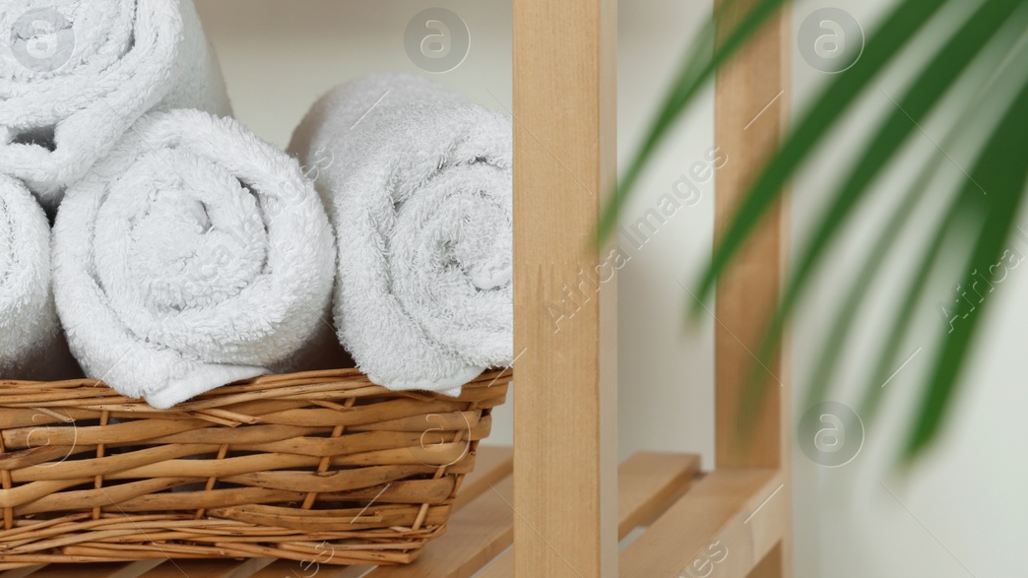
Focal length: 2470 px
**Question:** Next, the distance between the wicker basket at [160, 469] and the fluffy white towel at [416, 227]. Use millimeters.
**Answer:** roughly 135 millimeters

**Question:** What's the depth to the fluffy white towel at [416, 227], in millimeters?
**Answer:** roughly 919 millimeters

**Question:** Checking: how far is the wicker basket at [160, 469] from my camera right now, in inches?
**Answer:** roughly 37.1 inches

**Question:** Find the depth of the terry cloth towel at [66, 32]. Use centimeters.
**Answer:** roughly 92.3 centimeters

